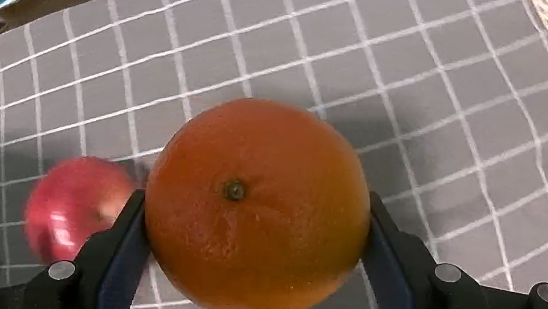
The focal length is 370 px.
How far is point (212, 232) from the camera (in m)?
0.086
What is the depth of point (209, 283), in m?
0.088
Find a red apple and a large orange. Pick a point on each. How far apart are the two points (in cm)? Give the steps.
Red apple: pixel (80, 195), depth ≈ 17.1 cm
Large orange: pixel (258, 206), depth ≈ 8.6 cm
Difference across the image ≈ 9.2 cm
Depth difference = 17.1 - 8.6 = 8.5 cm
Total distance = √(difference across the image² + depth difference²) = √(9.2² + 8.5²) = 12.5 cm
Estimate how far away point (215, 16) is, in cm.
24.9
